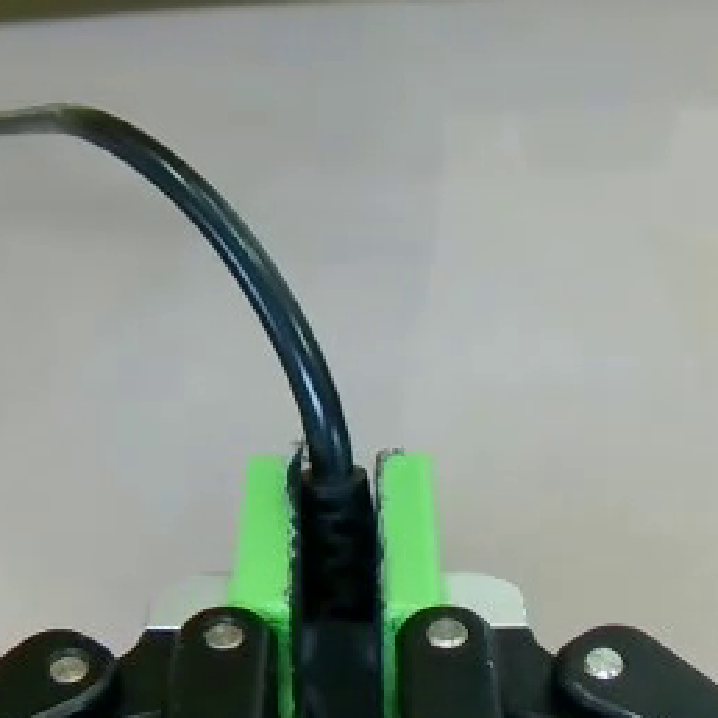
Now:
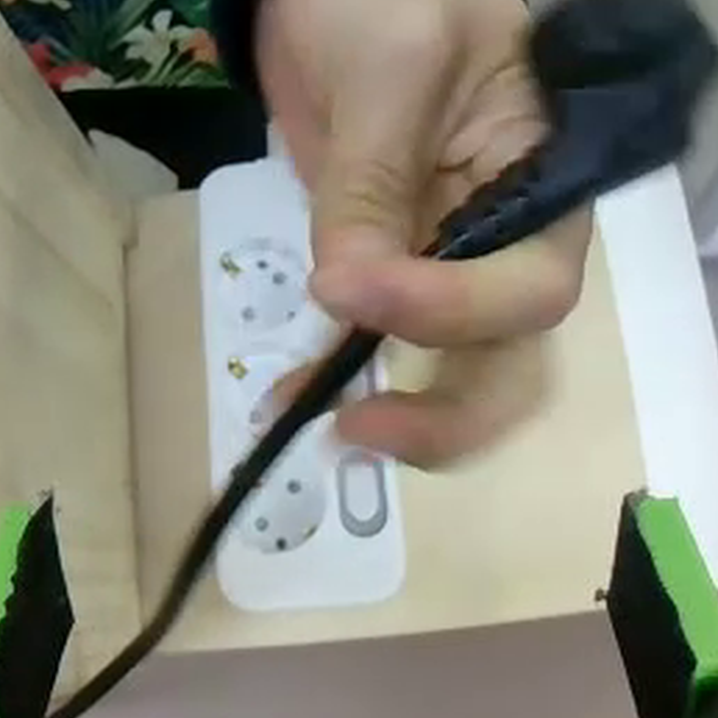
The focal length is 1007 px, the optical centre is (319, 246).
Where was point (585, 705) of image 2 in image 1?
out of view
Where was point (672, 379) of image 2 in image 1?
out of view
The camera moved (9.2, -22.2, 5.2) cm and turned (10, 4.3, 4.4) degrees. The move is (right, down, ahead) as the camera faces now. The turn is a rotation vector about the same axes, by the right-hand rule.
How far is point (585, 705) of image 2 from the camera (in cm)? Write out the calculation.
Same point in image 1: out of view, so can't triangulate
Depth by eye ≈ 40.4 cm
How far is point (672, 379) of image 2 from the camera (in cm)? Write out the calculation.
Same point in image 1: out of view, so can't triangulate
Depth by eye ≈ 40.1 cm
